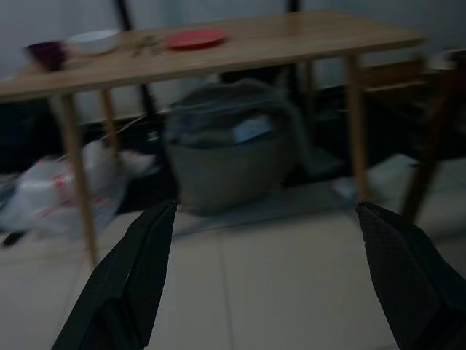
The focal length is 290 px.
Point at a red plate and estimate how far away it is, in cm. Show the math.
Location: (195, 38)
Edges: (164, 43), (227, 36)
Size in pixels = sqrt((227 - 164)^2 + (43 - 36)^2) = 63 px
Real size: about 18.8 cm
Depth = focal length * real size / size in pixels = 290 * 18.8 / 63 = 86.5 cm
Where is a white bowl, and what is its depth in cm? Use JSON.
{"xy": [94, 39], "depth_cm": 84.2}
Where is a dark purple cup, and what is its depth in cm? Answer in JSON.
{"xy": [46, 53], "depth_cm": 74.8}
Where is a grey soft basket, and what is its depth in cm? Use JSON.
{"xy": [233, 157], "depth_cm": 97.7}
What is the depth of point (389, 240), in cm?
8.9
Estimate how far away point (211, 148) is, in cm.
97.4
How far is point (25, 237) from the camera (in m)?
1.22
